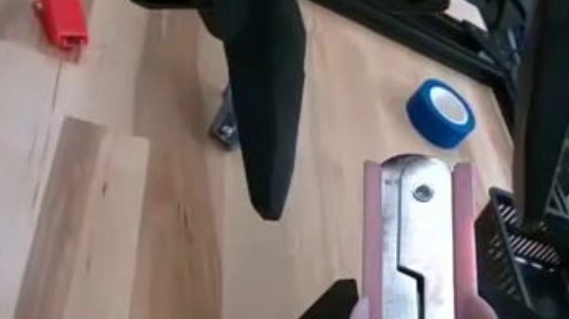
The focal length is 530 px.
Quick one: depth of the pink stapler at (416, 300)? 8.2 centimetres
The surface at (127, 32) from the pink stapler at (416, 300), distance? 32.5 centimetres
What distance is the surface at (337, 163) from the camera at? 38.5 centimetres
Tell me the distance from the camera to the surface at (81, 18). 33.0 centimetres
